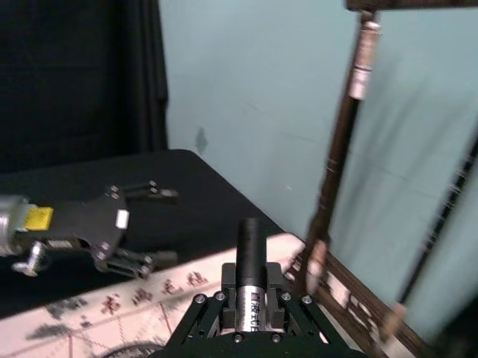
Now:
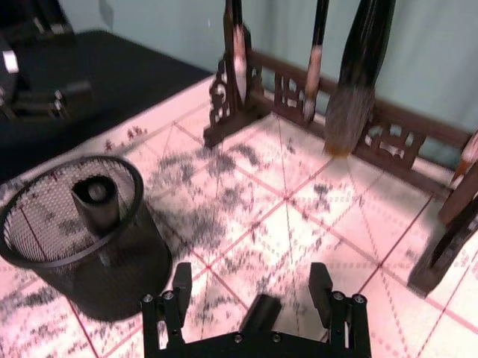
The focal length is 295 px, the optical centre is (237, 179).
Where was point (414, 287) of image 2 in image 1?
out of view
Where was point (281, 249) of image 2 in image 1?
out of view
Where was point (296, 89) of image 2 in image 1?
[372, 318]
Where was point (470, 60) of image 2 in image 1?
out of view
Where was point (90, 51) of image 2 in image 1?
[177, 170]
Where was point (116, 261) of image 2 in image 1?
out of view
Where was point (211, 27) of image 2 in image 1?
[291, 191]
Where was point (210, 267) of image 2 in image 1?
out of view
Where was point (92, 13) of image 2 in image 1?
[190, 138]
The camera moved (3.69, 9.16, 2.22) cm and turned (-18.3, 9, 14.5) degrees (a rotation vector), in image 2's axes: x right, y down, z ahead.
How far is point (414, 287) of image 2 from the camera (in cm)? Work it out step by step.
In image 1: out of view, so can't triangulate
Depth ≈ 23.5 cm
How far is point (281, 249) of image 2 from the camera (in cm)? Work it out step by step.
In image 1: out of view, so can't triangulate
Depth ≈ 26.8 cm
